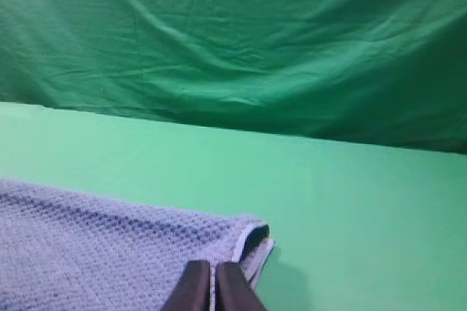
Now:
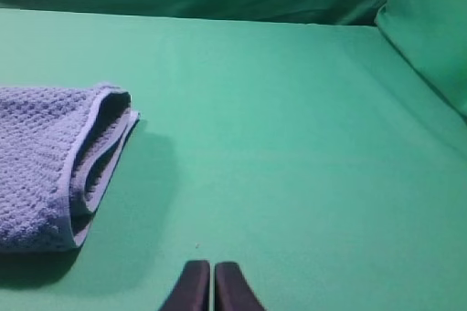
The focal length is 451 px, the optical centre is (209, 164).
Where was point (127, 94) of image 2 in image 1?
[267, 226]
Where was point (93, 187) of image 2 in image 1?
out of view
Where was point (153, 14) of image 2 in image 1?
[289, 132]
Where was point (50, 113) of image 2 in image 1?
[198, 239]
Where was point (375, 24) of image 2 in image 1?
out of view
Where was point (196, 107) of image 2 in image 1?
[330, 239]
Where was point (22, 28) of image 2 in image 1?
[174, 142]
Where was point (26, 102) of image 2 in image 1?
[179, 226]
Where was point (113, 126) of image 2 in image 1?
[252, 255]
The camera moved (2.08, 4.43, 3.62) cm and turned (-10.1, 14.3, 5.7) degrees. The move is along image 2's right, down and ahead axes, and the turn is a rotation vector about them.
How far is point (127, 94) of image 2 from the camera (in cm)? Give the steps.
In image 1: (267, 226)
Lens distortion: small
With the camera's turn undone = (267, 226) rotated by (10.1, -14.3, -5.7) degrees = (156, 145)
Shift in y = 145 − 94 = 51 px
Pixels from centre = 145 − 164 = -19 px
Depth = (focal length × move down − pixels from centre × move ahead) ÷ shift = (451 × 4.43 − (-19) × 3.62) ÷ 51 = (1997.93 − (-68.78)) ÷ 51 = 2066.71 ÷ 51 = 40.5 cm
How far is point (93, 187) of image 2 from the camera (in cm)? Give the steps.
In image 1: out of view, so can't triangulate
Depth ≈ 34.4 cm
